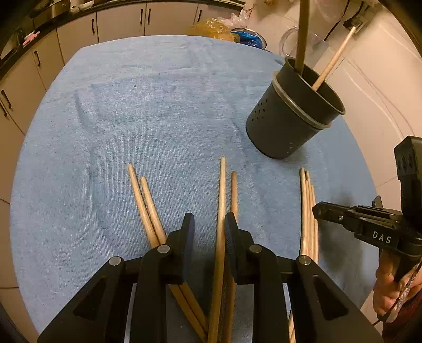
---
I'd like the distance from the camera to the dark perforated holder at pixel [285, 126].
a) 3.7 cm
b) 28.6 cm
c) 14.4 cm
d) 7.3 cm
c) 14.4 cm
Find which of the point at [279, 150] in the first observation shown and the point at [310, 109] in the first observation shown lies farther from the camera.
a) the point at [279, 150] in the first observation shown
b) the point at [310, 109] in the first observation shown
a) the point at [279, 150] in the first observation shown
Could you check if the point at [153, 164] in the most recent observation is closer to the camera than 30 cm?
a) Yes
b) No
a) Yes
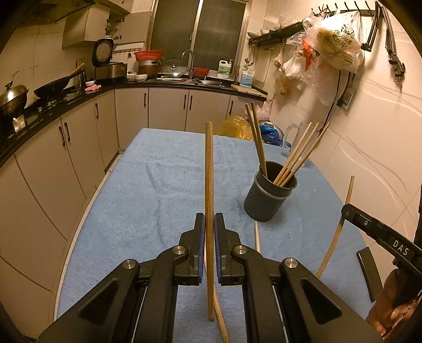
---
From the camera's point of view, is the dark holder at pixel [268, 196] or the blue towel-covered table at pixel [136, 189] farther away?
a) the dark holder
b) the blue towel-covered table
b) the blue towel-covered table
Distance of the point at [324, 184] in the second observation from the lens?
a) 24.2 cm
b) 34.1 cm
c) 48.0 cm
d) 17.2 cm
c) 48.0 cm
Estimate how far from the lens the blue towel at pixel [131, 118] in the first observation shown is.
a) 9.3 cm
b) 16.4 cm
b) 16.4 cm
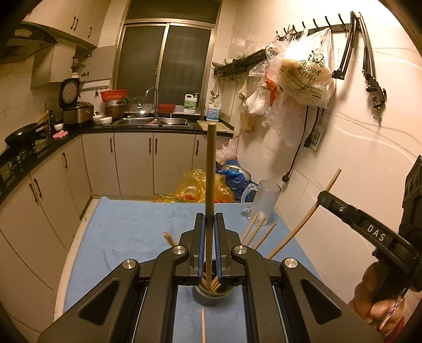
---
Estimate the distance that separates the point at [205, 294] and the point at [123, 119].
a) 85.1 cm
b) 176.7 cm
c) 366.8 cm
b) 176.7 cm
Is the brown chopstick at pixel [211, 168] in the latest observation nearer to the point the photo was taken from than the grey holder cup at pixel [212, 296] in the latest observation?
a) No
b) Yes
b) Yes
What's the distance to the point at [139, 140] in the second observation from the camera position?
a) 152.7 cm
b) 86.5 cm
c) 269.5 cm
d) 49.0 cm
d) 49.0 cm
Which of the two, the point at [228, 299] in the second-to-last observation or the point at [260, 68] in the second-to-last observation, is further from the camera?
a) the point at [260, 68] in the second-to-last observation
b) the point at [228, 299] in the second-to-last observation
a) the point at [260, 68] in the second-to-last observation
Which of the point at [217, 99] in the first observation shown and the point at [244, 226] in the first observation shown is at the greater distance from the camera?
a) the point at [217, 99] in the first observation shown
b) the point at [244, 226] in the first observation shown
a) the point at [217, 99] in the first observation shown
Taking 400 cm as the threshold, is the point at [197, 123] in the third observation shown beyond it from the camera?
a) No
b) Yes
a) No
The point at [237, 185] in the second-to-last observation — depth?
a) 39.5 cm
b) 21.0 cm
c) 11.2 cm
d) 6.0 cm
a) 39.5 cm
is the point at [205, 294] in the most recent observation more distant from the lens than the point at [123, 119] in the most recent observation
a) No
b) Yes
a) No
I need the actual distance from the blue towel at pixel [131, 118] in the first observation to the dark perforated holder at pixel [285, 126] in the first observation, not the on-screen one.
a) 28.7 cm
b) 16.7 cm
b) 16.7 cm
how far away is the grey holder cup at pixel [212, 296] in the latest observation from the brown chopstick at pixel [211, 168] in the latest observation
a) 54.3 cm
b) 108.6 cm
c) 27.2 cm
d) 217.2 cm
c) 27.2 cm
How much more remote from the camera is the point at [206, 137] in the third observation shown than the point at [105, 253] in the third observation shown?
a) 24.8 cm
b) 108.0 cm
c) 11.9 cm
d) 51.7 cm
b) 108.0 cm
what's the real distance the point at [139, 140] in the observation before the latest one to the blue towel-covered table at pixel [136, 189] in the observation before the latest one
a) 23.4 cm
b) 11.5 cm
a) 23.4 cm
